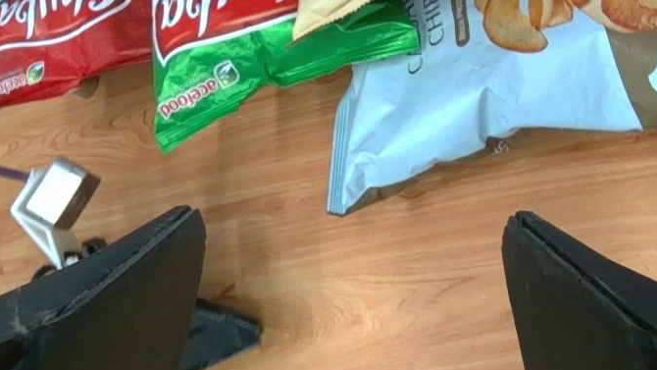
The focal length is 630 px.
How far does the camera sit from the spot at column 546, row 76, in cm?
31.7
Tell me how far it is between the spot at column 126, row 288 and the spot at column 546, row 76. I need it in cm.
26.7
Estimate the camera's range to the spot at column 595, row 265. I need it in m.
0.103
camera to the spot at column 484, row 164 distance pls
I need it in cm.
41.8
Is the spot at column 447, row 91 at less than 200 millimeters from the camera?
no
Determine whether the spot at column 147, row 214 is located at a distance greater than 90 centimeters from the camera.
no
